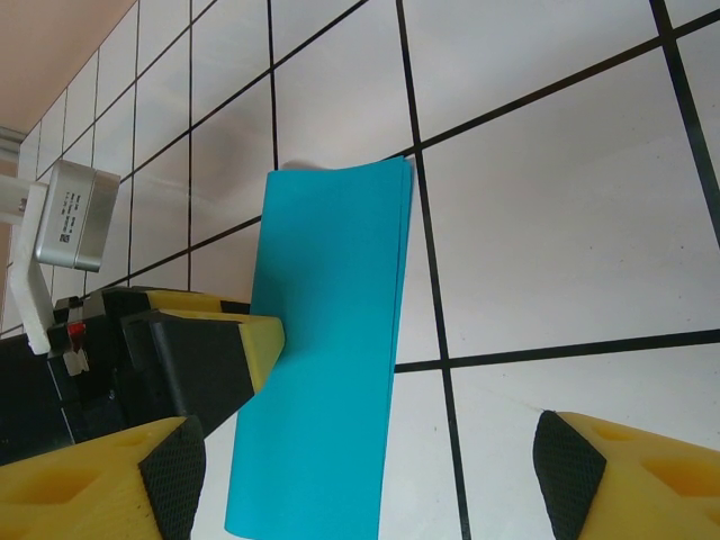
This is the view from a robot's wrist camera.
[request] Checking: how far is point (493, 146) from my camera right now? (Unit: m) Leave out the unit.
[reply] 0.185
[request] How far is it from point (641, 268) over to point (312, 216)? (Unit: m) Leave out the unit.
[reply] 0.157
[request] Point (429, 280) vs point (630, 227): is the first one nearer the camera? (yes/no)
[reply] No.
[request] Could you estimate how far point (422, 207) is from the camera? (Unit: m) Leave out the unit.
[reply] 0.203
